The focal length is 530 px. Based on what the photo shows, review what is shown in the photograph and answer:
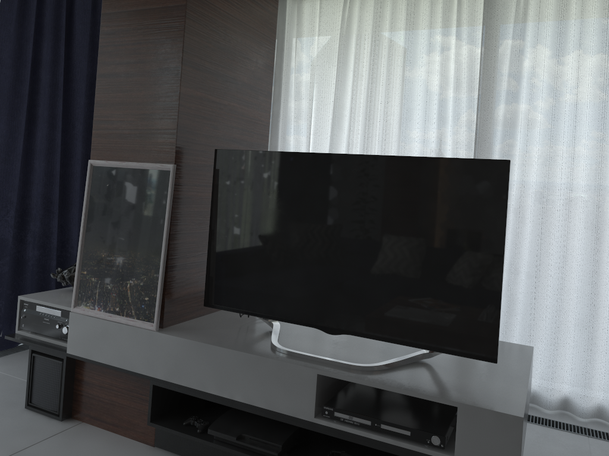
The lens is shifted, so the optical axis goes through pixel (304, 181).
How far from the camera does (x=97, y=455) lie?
214 cm

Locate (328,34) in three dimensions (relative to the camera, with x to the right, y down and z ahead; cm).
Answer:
(17, -101, 361)

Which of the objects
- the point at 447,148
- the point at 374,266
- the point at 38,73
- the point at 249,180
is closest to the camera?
the point at 374,266

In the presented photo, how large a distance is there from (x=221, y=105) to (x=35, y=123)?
1.68m

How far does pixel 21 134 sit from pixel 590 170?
343cm

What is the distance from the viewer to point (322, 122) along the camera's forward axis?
3606mm

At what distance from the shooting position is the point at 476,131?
314 centimetres

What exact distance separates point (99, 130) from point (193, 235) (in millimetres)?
659

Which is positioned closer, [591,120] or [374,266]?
[374,266]

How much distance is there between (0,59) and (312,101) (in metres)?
1.98

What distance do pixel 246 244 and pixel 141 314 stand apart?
534 mm

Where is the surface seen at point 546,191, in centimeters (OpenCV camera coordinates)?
(135, 6, 293)

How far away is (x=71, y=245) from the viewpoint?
376 centimetres

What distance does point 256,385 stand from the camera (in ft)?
6.46

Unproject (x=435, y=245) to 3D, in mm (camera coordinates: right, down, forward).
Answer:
(474, 234, 1907)

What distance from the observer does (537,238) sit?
2946mm

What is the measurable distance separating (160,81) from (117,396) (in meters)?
1.41

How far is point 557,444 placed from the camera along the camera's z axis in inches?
99.2

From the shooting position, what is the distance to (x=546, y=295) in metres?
2.96

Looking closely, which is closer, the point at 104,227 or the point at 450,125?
the point at 104,227

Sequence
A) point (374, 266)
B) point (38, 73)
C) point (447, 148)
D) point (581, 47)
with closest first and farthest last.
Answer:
point (374, 266)
point (581, 47)
point (447, 148)
point (38, 73)

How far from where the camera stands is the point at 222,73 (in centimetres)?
252

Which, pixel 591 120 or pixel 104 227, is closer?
pixel 104 227
